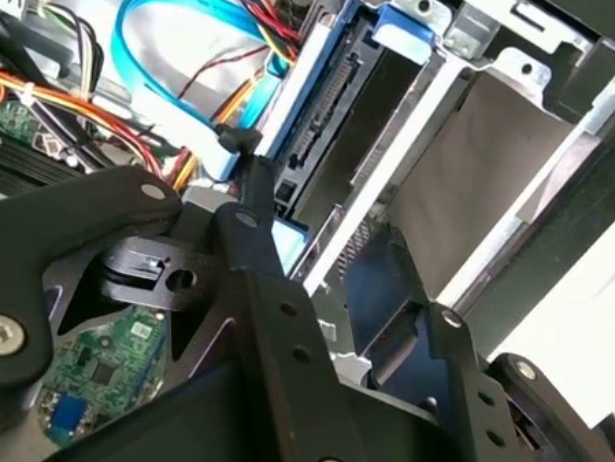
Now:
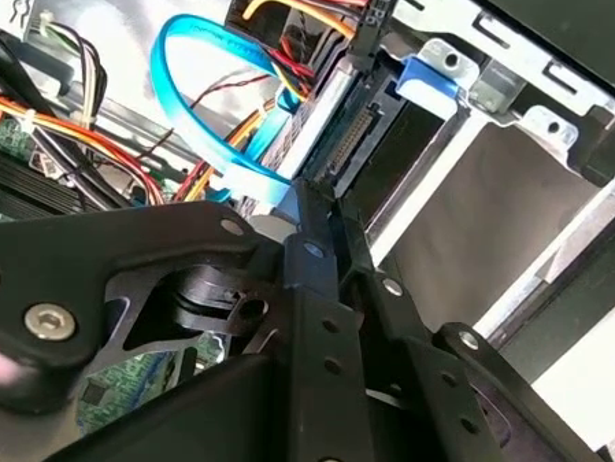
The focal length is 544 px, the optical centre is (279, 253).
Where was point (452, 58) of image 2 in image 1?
[425, 3]
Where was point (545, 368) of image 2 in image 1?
[530, 309]
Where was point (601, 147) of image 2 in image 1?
[572, 84]
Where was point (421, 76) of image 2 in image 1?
[394, 21]
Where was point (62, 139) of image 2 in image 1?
[61, 112]
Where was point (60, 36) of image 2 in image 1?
[57, 16]
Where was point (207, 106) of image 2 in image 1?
[203, 83]
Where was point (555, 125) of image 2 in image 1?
[528, 66]
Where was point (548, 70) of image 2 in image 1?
[516, 9]
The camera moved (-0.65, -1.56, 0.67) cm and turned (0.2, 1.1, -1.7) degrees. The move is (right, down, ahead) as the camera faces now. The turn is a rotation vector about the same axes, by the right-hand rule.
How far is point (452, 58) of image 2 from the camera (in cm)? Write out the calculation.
In image 1: (425, 3)
Lens distortion: small
Corrected for the turn = (425, 3) rotated by (-0.2, -1.1, 1.7) degrees = (421, 11)
Disparity in y = 11 − 58 = -47 px
Pixels from centre = 11 − 253 = -242 px
Depth = (focal length × move down − pixels from centre × move ahead) / disparity = (544 × (-1.56) − (-242) × 0.67) / (-47) = (-848.64 − (-162.14)) / (-47) = -686.5 / (-47) = 14.6 cm
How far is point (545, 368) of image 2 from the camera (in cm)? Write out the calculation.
In image 1: (530, 309)
Lens distortion: small
Corrected for the turn = (530, 309) rotated by (-0.2, -1.1, 1.7) degrees = (516, 318)
Disparity in y = 318 − 368 = -50 px
Pixels from centre = 318 − 253 = 65 px
Depth = (focal length × move down − pixels from centre × move ahead) / disparity = (544 × (-1.56) − 65 × 0.67) / (-50) = (-848.64 − 43.55) / (-50) = -892.19 / (-50) = 17.8 cm
